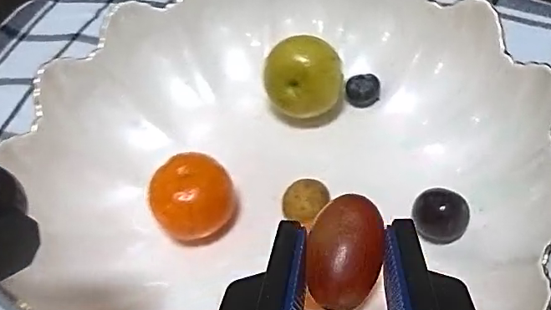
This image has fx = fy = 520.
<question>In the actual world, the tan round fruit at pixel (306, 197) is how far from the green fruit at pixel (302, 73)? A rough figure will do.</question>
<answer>75mm</answer>
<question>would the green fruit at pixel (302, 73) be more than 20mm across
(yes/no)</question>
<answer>Yes</answer>
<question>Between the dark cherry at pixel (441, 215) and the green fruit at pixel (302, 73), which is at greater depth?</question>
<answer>The green fruit</answer>
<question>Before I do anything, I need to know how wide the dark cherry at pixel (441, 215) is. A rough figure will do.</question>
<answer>28mm</answer>
